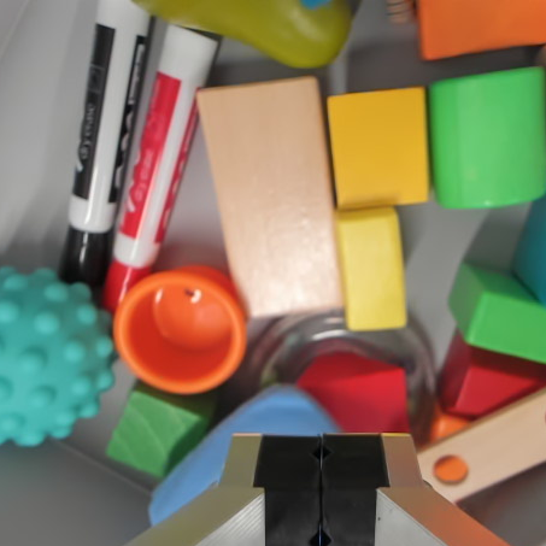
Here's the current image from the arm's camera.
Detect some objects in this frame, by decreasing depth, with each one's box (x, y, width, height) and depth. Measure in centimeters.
1. orange plastic cup: [113, 266, 134, 128]; 26.9 cm
2. green wooden block: [106, 383, 110, 94]; 24.6 cm
3. red wooden block: [298, 353, 112, 80]; 24.4 cm
4. natural wooden block: [198, 77, 144, 240]; 23.1 cm
5. yellow wooden block: [336, 207, 70, 123]; 22.1 cm
6. yellow wooden block: [328, 88, 101, 121]; 21.9 cm

